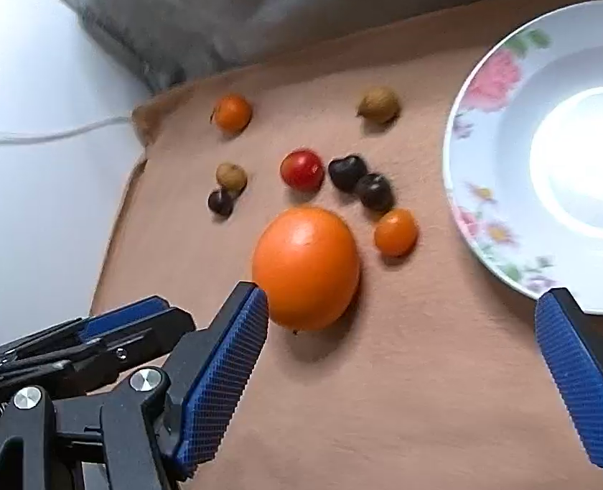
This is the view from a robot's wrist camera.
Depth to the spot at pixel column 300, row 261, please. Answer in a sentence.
Its depth is about 0.246 m.
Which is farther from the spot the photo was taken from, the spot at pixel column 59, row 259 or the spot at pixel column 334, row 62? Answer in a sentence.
The spot at pixel column 59, row 259 sits farther back.
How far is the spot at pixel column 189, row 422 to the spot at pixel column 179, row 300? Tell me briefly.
Looks like 0.332 m.
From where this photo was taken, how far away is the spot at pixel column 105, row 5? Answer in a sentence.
It's 0.398 m away.
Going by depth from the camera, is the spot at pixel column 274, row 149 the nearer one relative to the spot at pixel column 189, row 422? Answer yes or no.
no
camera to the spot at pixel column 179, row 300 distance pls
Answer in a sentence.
It's about 0.393 m away.
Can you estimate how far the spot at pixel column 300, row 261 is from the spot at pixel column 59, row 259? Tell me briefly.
Just about 0.359 m.
